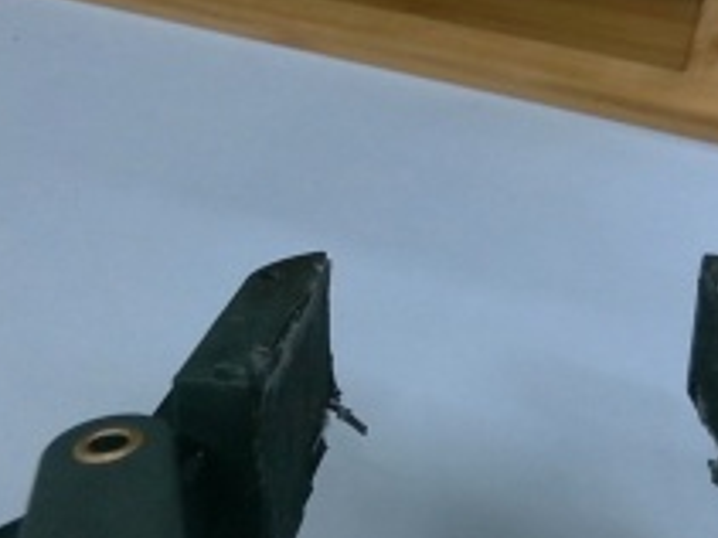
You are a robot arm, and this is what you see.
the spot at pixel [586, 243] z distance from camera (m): 0.178
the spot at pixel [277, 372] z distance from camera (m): 0.076
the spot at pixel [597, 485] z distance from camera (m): 0.132
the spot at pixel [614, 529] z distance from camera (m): 0.126
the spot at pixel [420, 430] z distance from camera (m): 0.143
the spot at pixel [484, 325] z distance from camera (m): 0.161
